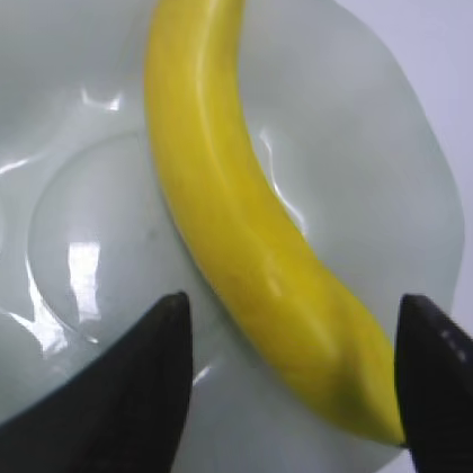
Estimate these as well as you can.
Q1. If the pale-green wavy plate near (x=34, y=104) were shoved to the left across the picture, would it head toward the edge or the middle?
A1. The edge

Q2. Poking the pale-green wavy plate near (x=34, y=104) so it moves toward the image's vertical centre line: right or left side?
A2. Left

